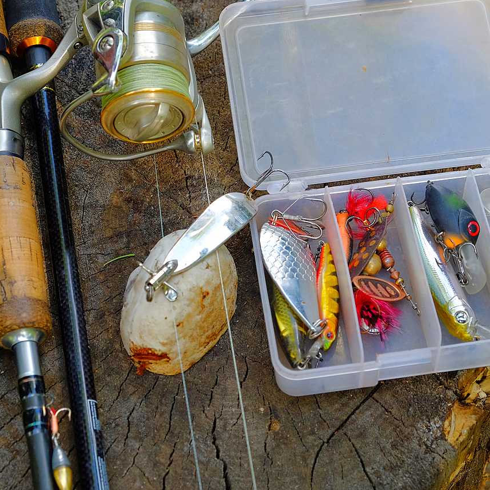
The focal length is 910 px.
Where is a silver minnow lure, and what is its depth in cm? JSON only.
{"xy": [444, 283], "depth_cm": 45.4}
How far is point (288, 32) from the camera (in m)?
0.52
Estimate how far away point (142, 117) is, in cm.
43.9
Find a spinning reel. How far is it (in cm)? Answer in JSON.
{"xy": [130, 59], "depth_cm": 42.5}
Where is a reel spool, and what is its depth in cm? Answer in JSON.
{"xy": [151, 84], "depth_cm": 42.1}
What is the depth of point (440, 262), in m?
0.46
